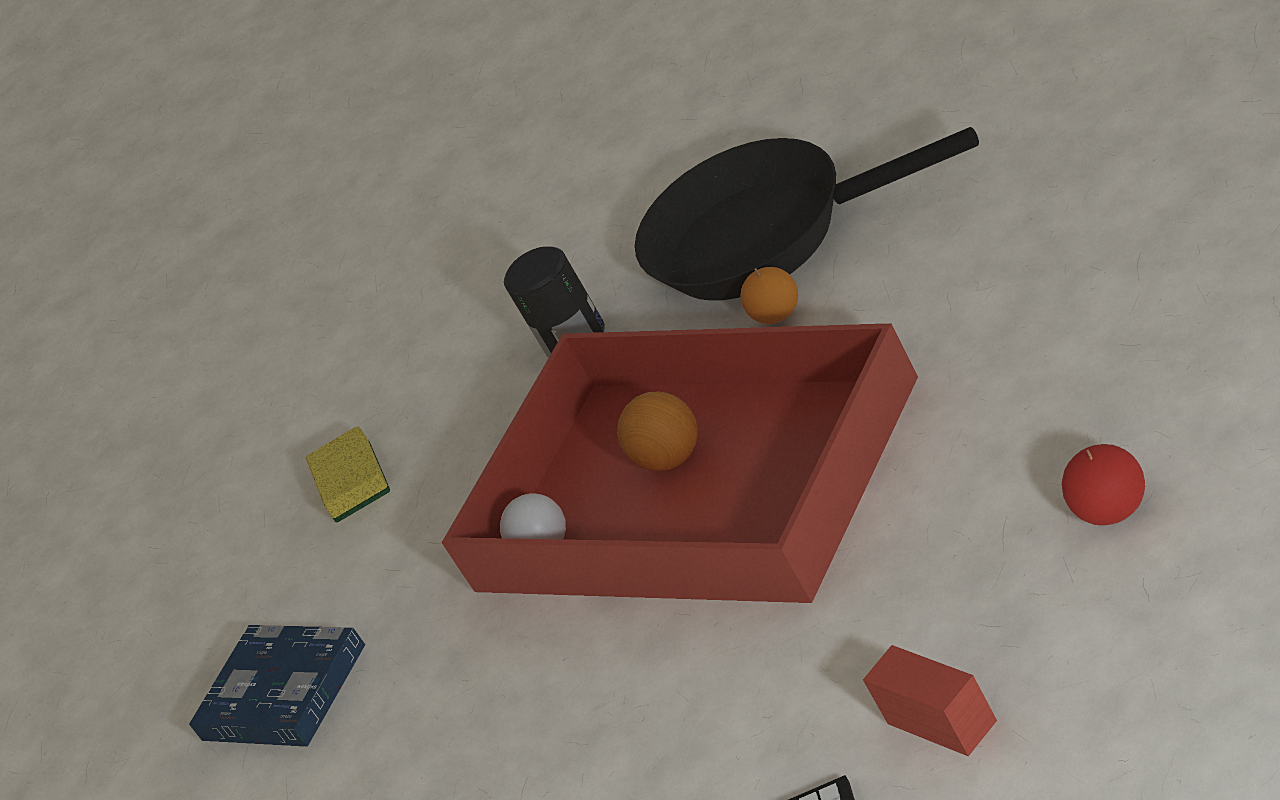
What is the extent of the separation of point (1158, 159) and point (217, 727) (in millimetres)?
1125

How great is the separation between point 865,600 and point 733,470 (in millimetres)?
270

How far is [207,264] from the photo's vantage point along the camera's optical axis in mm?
3597

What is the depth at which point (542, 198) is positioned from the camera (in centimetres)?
337.3

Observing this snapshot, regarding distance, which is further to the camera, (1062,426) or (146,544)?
(146,544)

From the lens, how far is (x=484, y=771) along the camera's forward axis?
268.2 cm

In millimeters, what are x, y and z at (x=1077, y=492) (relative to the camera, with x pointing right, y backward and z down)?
(391, -2532, 83)

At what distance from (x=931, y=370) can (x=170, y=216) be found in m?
1.294

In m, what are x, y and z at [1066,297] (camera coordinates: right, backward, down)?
(0.425, -2.826, -0.102)

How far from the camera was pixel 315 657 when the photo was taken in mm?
2871

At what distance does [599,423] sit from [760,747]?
0.554 meters

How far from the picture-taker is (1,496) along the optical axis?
3.403 metres

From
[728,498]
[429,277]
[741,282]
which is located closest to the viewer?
[728,498]

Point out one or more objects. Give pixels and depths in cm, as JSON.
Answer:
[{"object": "box", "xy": [277, 685], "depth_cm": 286.4}, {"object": "block", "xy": [930, 700], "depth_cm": 241.5}]

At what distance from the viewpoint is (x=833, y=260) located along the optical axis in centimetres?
303.7

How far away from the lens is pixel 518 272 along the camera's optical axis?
120.98 inches

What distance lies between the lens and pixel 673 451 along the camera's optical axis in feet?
9.335

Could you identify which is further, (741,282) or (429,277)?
(429,277)
